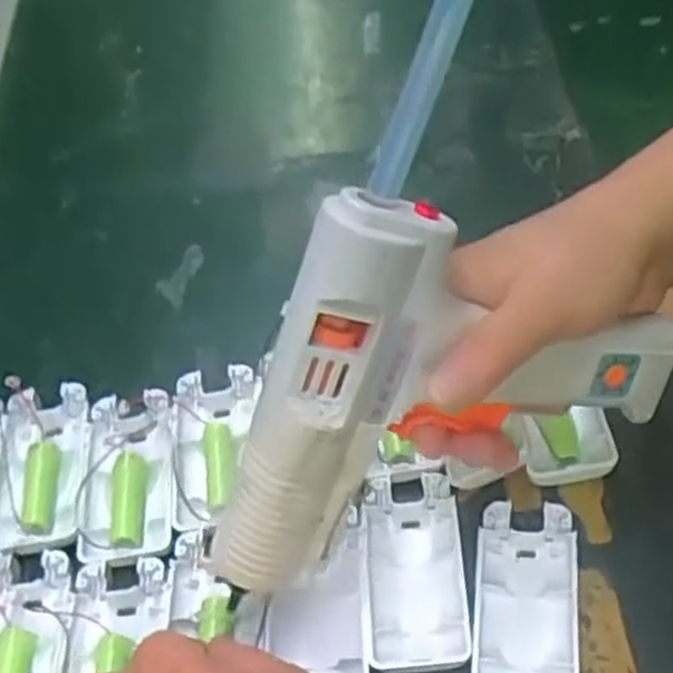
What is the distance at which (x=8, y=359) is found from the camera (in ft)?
1.721

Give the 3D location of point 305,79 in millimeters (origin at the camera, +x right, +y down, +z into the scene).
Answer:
(-20, -181, 653)

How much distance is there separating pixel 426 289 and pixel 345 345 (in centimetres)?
3.8

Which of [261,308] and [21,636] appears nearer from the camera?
[21,636]

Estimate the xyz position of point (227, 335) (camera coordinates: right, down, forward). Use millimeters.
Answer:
(-65, 1, 544)

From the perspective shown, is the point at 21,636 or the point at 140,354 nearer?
the point at 21,636

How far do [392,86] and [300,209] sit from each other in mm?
182

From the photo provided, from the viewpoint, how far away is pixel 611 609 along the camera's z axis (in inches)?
14.98

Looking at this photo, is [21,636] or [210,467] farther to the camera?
[210,467]

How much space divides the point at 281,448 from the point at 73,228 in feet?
0.992

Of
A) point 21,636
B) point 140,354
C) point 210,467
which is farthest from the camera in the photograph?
point 140,354

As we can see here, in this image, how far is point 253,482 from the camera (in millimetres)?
352

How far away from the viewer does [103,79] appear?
0.731 meters

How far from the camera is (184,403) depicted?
48.5cm

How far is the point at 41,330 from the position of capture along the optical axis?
0.528 meters

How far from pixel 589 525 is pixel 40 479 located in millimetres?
277

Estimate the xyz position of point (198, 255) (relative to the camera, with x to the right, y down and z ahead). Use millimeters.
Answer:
(-88, -51, 587)

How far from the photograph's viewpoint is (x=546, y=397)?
0.360 m

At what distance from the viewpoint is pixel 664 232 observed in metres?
0.329

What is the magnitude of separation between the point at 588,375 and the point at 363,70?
16.08 inches

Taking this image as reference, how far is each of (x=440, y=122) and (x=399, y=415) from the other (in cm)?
31.1

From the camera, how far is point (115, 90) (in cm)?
71.2

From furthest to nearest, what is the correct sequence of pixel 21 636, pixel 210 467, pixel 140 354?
pixel 140 354, pixel 210 467, pixel 21 636
